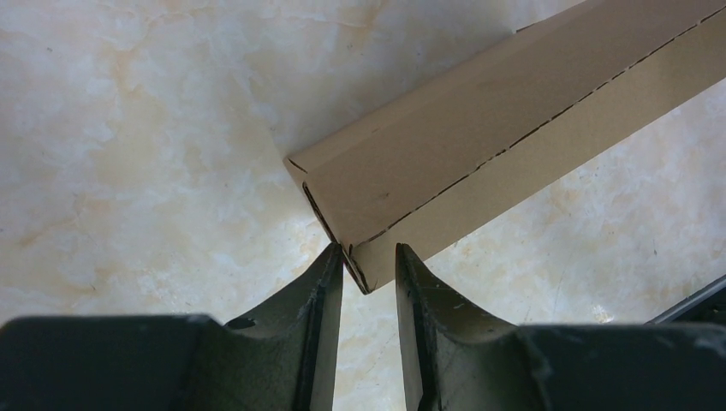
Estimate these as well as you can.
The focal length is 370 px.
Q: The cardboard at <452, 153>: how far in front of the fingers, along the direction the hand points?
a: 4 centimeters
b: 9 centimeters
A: a
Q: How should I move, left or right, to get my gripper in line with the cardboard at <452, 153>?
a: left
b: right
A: b
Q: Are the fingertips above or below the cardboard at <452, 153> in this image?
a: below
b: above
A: a
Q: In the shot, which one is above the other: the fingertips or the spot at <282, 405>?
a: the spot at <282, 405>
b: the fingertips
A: b
